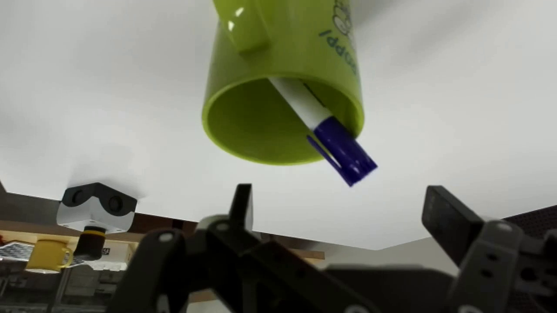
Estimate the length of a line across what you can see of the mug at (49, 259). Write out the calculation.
Physical size ≈ 9.8 cm
Edges: (47, 273), (52, 240)
Apparent size = √((52 − 47)² + (273 − 240)²) = 33 px
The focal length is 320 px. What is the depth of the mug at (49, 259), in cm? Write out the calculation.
Distance from the camera = focal length × physical size / apparent size = 320 × 9.8 / 33 = 95.0 cm
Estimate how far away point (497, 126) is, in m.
0.342
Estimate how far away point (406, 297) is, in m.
0.085
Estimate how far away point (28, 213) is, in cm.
249.1
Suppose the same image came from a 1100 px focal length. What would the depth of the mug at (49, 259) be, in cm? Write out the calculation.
Distance from the camera = focal length × physical size / apparent size = 1100 × 9.8 / 33 = 326.7 cm
